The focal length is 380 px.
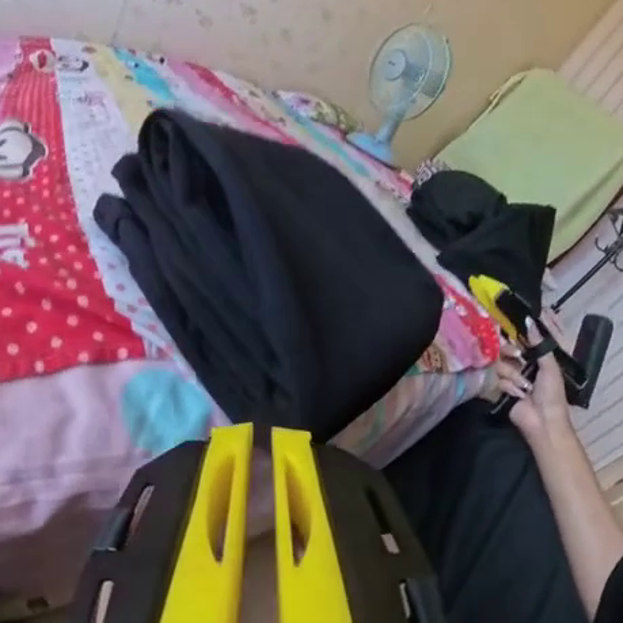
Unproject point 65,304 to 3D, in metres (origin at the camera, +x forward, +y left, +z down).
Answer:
(0.267, 0.190, -0.017)

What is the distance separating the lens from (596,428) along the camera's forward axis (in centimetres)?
241.6

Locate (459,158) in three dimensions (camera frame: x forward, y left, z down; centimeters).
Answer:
(263.2, -104.1, -113.6)

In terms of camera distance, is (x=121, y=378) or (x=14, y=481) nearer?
(x=14, y=481)

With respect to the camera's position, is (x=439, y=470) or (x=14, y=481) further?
(x=439, y=470)

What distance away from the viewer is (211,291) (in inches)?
11.88

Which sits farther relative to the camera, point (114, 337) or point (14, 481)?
point (114, 337)

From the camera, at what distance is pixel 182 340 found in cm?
30.3

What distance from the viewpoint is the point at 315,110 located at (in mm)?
1791

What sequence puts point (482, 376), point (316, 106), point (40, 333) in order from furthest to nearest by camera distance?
point (316, 106)
point (482, 376)
point (40, 333)

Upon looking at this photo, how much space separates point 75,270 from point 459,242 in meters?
0.909

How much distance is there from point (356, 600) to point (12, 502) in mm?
239

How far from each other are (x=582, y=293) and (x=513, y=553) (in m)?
2.736

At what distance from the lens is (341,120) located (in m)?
1.919

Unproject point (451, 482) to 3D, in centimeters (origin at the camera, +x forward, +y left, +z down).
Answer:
(54.5, -23.1, 25.5)

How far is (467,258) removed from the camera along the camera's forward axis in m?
0.961

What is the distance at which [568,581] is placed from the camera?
31.2 cm

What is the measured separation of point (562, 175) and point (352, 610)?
2.823 meters

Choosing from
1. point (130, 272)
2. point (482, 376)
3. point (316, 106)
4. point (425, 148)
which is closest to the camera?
point (130, 272)

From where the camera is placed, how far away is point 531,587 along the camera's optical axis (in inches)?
13.05

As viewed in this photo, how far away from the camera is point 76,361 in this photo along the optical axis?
0.798ft

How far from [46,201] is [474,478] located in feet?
2.224

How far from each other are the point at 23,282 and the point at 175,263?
0.417 feet
